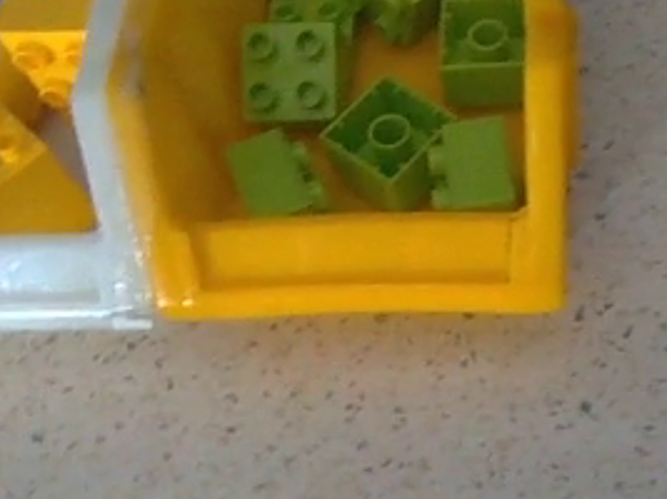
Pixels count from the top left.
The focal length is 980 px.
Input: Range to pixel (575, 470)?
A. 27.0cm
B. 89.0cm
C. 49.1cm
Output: A
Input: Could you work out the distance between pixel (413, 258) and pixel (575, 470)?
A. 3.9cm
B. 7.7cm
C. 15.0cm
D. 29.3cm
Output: B
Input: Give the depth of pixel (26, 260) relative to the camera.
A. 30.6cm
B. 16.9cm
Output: A
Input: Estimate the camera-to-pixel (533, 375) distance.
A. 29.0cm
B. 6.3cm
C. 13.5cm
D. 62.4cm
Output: A
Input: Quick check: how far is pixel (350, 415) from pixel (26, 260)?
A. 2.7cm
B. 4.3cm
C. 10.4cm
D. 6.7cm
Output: C
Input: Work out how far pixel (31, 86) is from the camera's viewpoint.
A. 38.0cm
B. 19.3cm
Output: A
